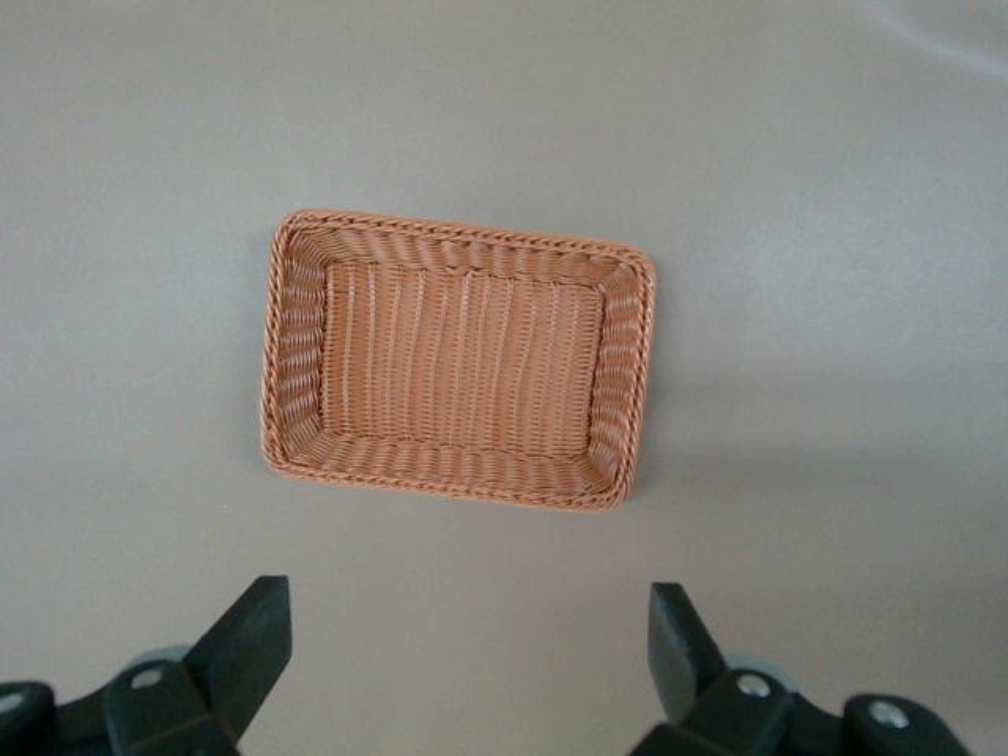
> Actual length of the brown basket, please.
34.3 cm
> Not the length, the width: how wide is the brown basket?
24.2 cm
